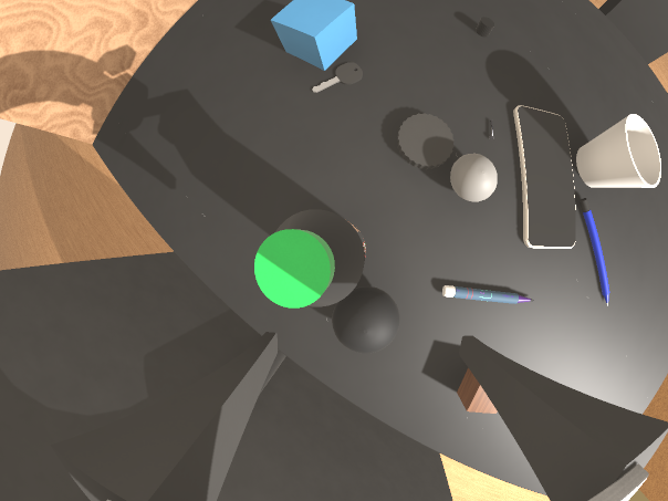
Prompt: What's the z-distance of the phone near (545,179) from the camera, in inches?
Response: 8.1 in.

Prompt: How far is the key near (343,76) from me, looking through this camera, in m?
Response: 0.232 m.

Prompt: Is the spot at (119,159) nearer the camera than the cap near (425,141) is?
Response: No.

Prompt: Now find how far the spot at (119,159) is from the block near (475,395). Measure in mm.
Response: 510 mm.

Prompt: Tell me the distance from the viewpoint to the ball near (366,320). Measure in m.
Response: 0.190 m.

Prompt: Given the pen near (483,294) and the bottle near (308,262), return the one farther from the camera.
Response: The pen.

